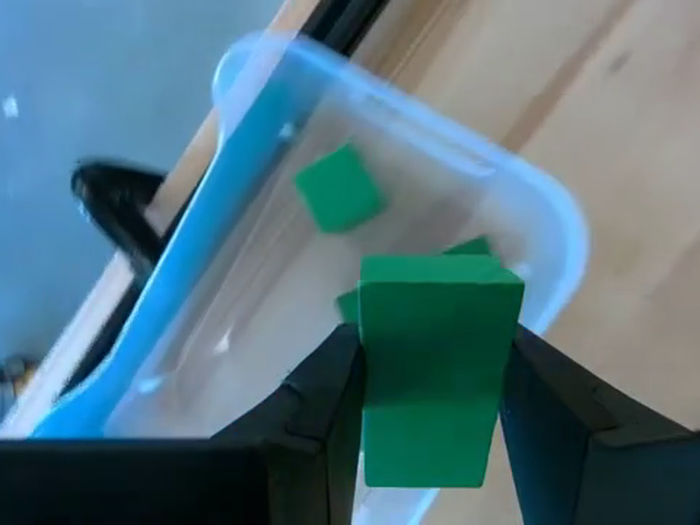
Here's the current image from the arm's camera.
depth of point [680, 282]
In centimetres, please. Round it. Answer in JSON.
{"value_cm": 21}
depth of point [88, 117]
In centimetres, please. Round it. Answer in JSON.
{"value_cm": 130}
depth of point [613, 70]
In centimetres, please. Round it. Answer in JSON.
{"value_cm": 21}
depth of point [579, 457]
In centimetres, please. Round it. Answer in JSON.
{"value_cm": 6}
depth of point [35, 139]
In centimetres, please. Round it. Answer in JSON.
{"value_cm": 134}
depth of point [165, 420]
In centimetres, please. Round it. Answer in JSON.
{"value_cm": 27}
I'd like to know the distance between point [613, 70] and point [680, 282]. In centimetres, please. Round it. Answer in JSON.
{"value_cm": 10}
